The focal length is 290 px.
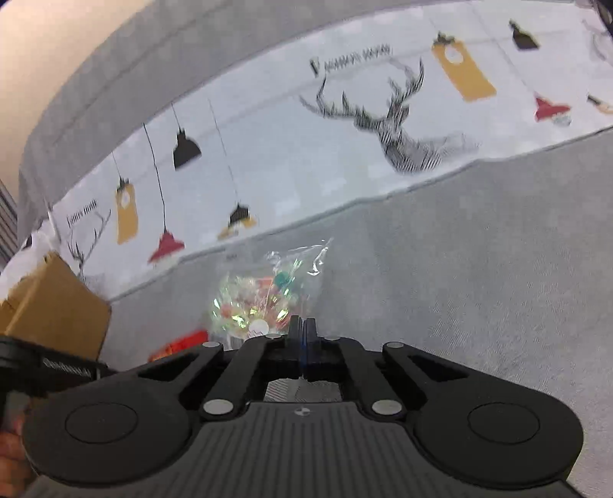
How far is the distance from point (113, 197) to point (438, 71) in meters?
0.62

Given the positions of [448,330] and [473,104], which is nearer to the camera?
[448,330]

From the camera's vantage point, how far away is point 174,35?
356 millimetres

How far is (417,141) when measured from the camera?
1.073 ft

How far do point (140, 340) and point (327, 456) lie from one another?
1.041ft

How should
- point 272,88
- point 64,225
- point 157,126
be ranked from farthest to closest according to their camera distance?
point 64,225 > point 157,126 > point 272,88

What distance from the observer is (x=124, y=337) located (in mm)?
305

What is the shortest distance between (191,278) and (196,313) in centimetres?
6.6

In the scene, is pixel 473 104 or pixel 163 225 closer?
pixel 473 104

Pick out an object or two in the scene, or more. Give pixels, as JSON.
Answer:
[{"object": "clear candy bag", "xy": [264, 298]}]

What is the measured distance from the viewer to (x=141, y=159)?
440 mm

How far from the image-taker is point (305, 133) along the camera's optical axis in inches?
14.67

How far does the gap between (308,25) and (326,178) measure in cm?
26.4

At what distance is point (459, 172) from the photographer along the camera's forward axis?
0.26 m

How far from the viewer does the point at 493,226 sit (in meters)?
0.20

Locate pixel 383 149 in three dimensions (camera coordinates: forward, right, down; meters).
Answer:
(0.339, 0.102, -0.140)

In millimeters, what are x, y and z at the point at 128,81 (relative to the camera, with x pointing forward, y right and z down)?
(391, -337, -340)

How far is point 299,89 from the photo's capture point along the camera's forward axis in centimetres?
36.7
